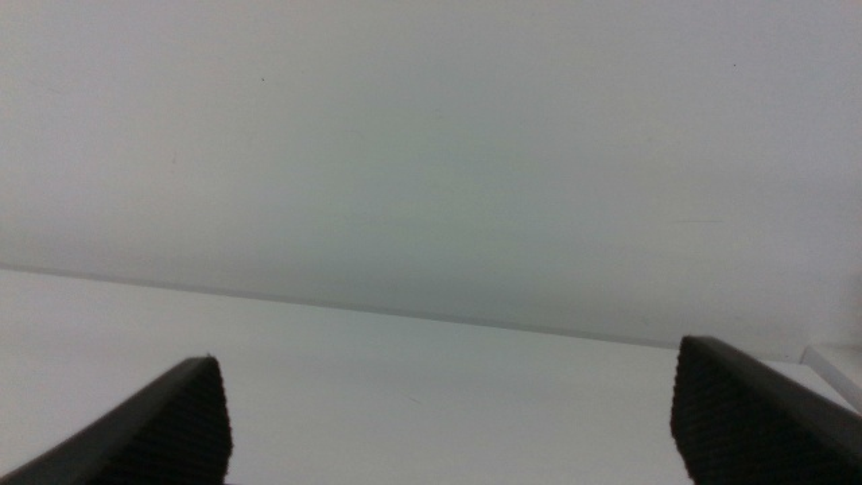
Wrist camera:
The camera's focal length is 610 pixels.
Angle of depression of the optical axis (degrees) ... 18
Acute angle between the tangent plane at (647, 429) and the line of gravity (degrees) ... 90
